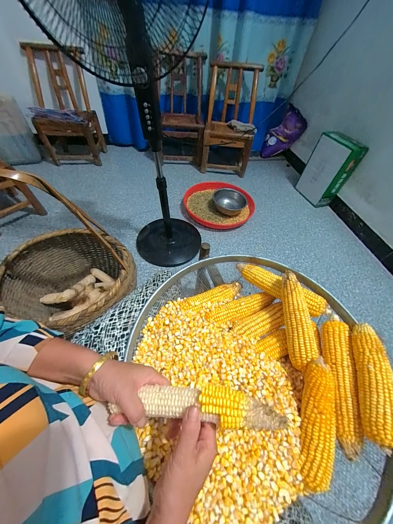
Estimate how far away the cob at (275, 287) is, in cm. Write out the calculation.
Edge pixels: (236, 265), (325, 311)
True size ≈ 25.9 cm
Size in the image = sqrt((325 - 236)^2 + (311 - 265)^2) = 100 px
Focal length ≈ 190 px
Depth = focal length * true size / size in the image = 190 * 25.9 / 100 = 49.2 cm
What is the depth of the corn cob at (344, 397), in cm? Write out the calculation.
Edge pixels: (332, 318), (351, 460)
True size ≈ 28.6 cm
Size in the image = sqrt((351 - 332)^2 + (460 - 318)^2) = 143 px
Depth = focal length * true size / size in the image = 190 * 28.6 / 143 = 38.0 cm
